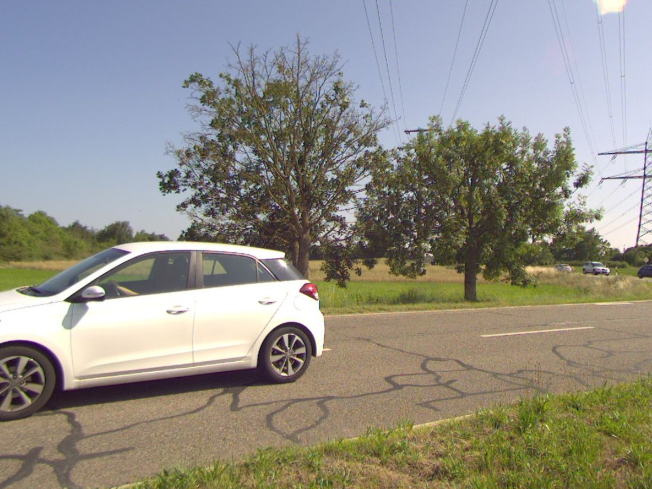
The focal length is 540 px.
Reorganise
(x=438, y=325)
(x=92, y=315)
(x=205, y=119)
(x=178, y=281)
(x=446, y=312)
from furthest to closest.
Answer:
(x=205, y=119) → (x=446, y=312) → (x=438, y=325) → (x=178, y=281) → (x=92, y=315)

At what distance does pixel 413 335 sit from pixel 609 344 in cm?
301

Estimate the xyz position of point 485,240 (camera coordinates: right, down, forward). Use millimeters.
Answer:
(4842, -105, 16334)

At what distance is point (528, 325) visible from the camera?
33.5 ft

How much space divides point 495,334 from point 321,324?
4225mm

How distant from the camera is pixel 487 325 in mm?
10119

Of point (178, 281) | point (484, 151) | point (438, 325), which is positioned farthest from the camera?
point (484, 151)

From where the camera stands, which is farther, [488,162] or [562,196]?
[562,196]

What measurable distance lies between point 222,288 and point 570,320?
8.09 meters

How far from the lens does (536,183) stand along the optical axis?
17885mm

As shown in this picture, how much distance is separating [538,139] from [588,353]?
11.1 metres

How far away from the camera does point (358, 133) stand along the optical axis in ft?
45.4

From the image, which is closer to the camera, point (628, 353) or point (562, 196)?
point (628, 353)

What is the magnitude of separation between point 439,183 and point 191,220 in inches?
276

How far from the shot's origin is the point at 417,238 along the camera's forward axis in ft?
68.3

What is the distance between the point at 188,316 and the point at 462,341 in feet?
15.4

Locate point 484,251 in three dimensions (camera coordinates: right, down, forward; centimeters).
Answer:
(476, 20, 1612)

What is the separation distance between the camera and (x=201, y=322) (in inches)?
212

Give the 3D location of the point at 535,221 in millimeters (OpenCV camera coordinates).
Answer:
(7157, -744, 18373)

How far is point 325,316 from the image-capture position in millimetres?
6120

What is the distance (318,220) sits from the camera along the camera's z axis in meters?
15.5

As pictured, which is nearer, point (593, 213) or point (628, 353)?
point (628, 353)

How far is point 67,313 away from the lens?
4884mm
